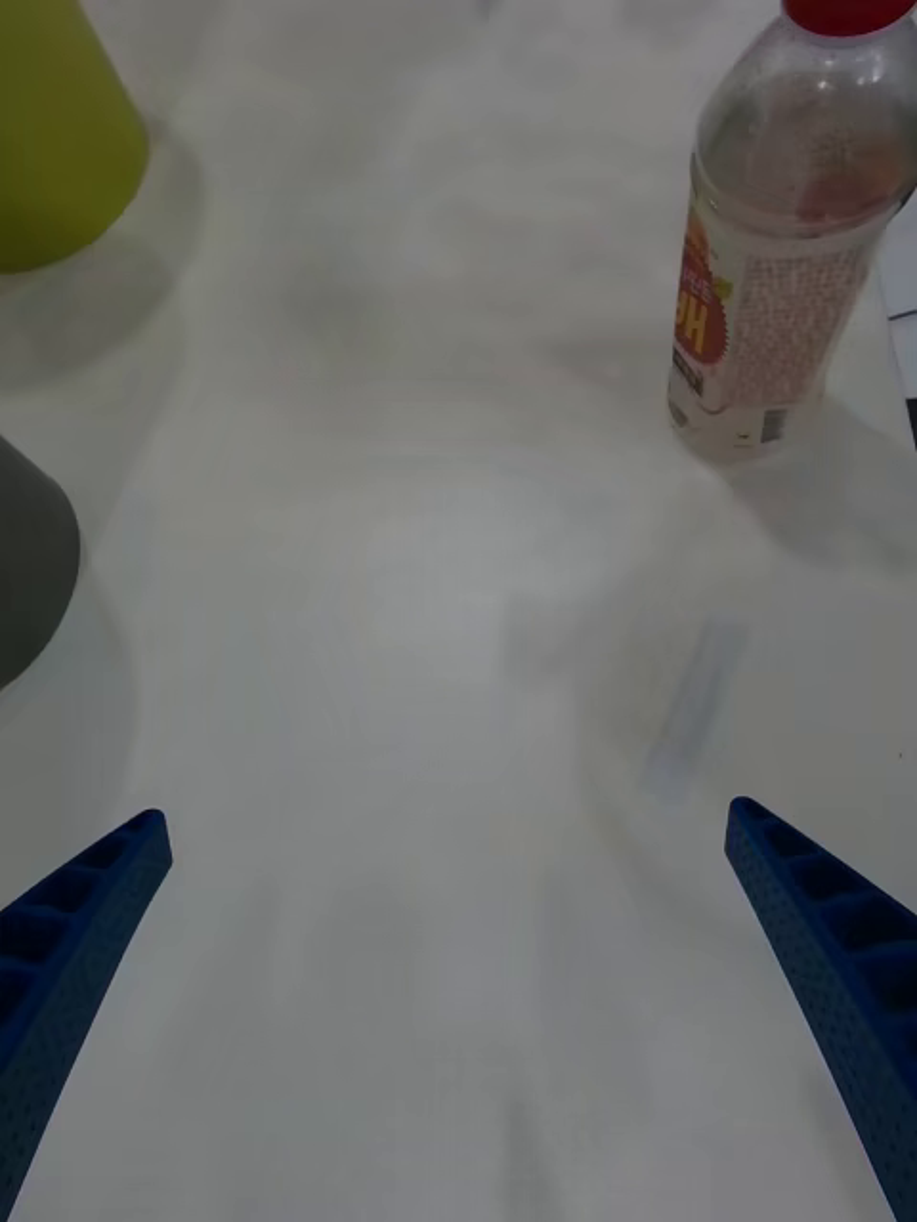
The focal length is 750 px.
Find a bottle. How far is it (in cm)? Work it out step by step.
Location: (776, 247)
Endpoints: (686, 218), (882, 237)
Span in pixels = sqrt((882 - 686)^2 + (237 - 218)^2) = 197 px
True span: about 6.0 cm
Depth = focal length * true span / span in pixels = 750 * 6.0 / 197 = 22.8 cm
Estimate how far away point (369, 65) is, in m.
0.485
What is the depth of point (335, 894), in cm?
33.5
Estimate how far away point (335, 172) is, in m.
0.463
